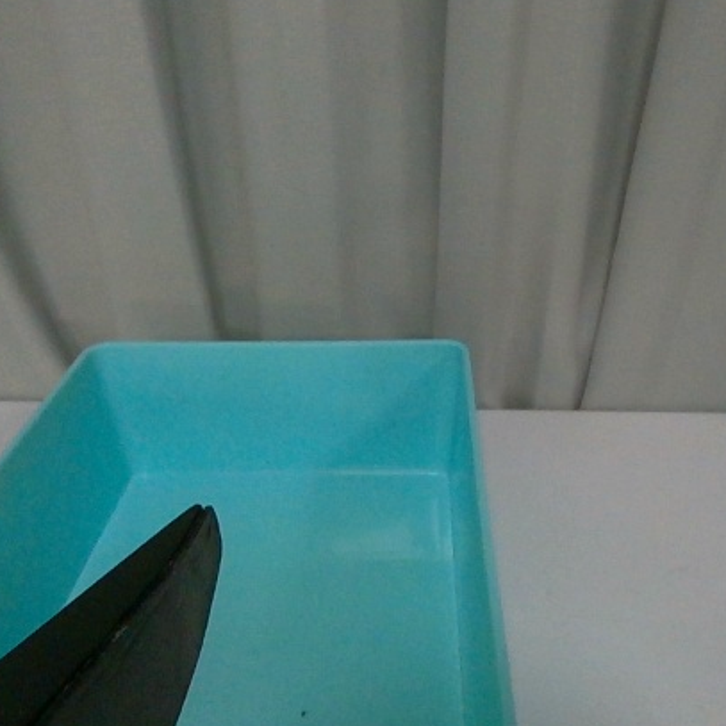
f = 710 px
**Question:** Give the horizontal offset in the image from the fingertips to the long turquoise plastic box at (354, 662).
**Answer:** Maybe 0.048m to the left.

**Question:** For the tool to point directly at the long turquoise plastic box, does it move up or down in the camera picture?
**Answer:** Move down in the image.

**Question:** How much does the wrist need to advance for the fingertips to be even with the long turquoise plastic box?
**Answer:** 0.162m.

